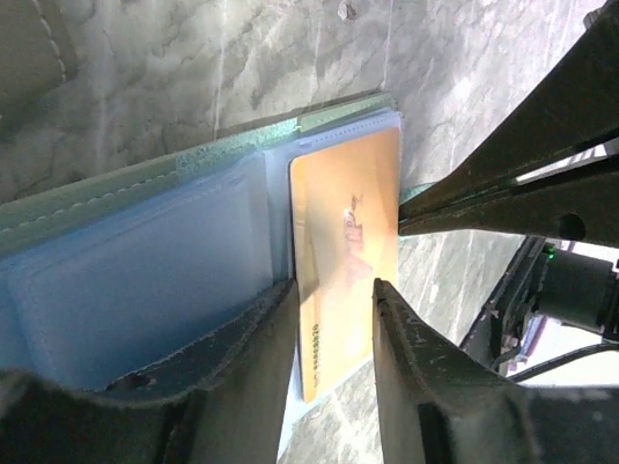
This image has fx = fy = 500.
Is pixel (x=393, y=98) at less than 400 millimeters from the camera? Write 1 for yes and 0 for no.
1

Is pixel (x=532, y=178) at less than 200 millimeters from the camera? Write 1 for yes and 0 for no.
1

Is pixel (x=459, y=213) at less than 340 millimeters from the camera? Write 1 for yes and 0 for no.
1

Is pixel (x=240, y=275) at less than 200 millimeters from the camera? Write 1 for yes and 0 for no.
1

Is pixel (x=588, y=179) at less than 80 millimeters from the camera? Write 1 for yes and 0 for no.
0

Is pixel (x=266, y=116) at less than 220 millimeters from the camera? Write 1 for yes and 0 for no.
1

